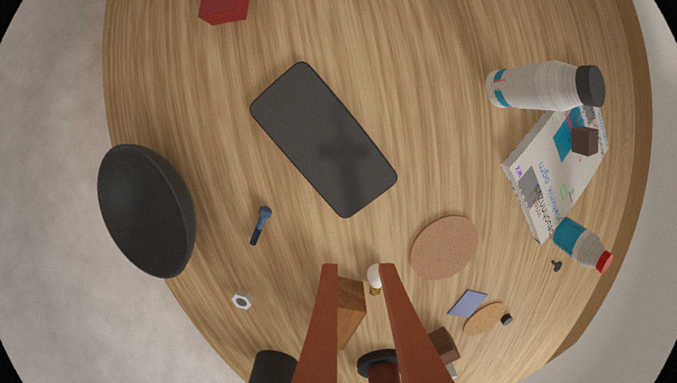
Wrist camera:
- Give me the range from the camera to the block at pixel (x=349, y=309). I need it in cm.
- 21.7 cm
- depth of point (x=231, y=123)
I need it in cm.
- 20.7 cm
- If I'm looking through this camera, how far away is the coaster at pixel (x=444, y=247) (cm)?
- 24.8 cm
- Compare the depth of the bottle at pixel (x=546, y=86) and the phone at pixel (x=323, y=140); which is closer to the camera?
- the bottle
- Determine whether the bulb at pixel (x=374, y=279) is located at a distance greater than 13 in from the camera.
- no
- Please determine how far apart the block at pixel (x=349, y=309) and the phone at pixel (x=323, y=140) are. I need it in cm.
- 17.1 cm
